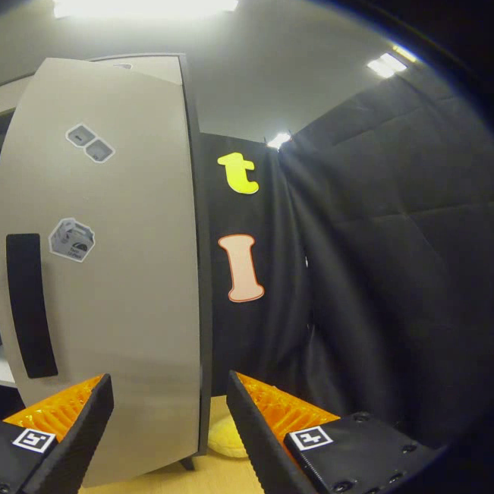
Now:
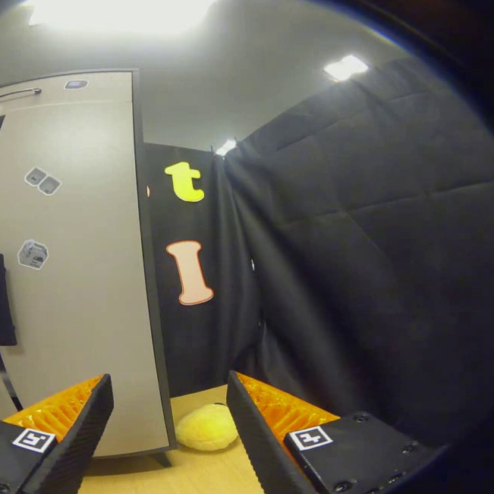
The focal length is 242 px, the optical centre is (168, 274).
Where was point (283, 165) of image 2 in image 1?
[340, 159]
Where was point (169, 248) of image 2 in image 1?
[221, 241]
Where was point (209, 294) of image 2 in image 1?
[259, 291]
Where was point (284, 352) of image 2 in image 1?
[328, 359]
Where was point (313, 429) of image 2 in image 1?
on the gripper
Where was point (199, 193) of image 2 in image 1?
[254, 186]
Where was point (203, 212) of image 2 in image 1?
[258, 206]
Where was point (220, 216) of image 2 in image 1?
[275, 211]
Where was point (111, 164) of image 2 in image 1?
[163, 145]
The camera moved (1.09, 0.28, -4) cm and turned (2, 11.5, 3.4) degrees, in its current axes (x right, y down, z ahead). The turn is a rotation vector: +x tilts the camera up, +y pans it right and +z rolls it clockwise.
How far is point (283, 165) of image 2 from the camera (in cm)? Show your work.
Match in image 1: (340, 159)
Lens distortion: too large to triangulate
Estimated depth ≈ 88.4 cm
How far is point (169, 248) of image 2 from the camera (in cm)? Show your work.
Match in image 1: (221, 241)
Lens distortion: too large to triangulate
Estimated depth ≈ 101.8 cm
